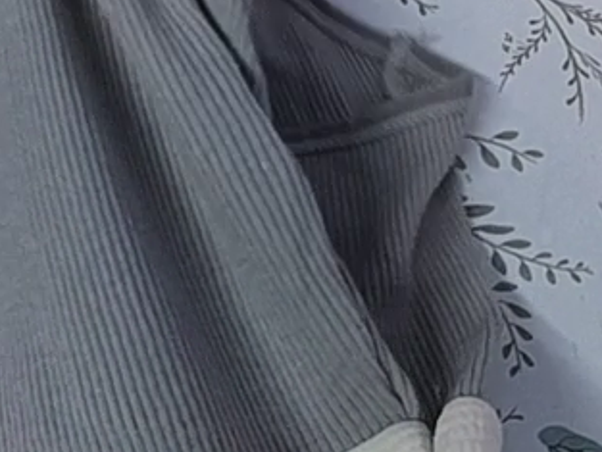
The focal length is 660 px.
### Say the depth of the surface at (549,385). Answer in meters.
Maybe 0.132 m.

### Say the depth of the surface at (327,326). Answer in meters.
Maybe 0.123 m.

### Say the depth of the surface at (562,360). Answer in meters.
Maybe 0.134 m.

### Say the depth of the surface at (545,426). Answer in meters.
Maybe 0.129 m.

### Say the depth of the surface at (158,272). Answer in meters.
Maybe 0.129 m.

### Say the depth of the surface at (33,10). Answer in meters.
Maybe 0.153 m.

